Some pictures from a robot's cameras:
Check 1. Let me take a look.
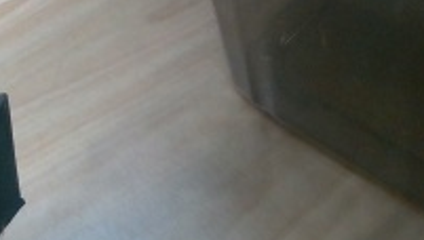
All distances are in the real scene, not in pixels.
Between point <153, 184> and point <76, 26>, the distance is 8.8 centimetres.
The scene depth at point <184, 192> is 15.8 centimetres.
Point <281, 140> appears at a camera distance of 16.5 centimetres.
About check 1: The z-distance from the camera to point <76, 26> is 20.3 centimetres.
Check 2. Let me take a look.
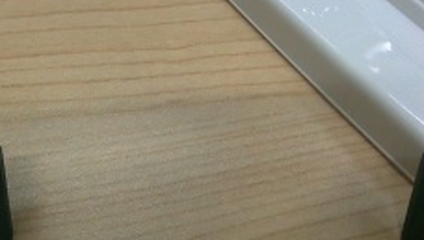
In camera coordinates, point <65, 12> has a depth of 12.7 centimetres.
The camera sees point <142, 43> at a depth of 12.4 centimetres.
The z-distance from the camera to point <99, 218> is 9.7 centimetres.
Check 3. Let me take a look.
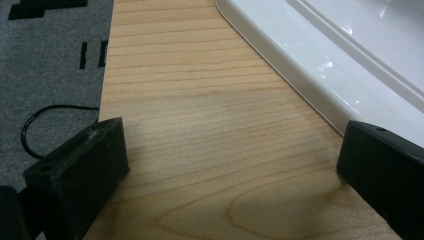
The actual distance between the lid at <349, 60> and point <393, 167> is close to 7.2 centimetres.
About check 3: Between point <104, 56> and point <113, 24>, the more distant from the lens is point <104, 56>.
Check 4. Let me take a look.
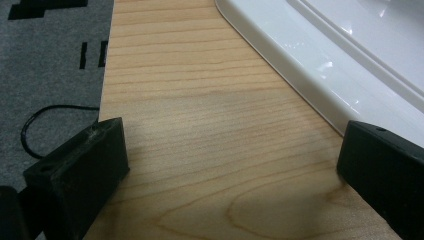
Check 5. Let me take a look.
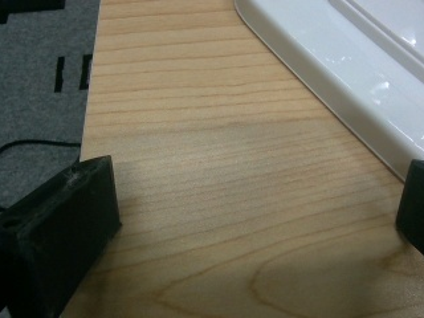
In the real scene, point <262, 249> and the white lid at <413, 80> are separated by 9.3 centimetres, point to point.
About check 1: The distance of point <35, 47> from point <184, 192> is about 9.9 centimetres.
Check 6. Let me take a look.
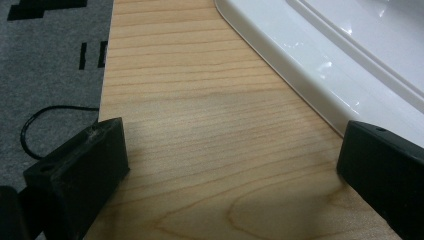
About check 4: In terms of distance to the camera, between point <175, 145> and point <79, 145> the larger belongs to point <175, 145>.
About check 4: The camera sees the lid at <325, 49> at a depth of 11.6 centimetres.
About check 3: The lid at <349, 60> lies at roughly 11.6 centimetres from the camera.
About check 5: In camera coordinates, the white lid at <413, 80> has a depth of 11.2 centimetres.
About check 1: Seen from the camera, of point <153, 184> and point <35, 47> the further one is point <35, 47>.
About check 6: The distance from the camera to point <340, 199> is 9.3 centimetres.
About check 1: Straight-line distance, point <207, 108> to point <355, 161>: 5.6 centimetres.
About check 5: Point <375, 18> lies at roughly 12.6 centimetres from the camera.
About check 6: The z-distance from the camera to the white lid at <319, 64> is 11.0 centimetres.
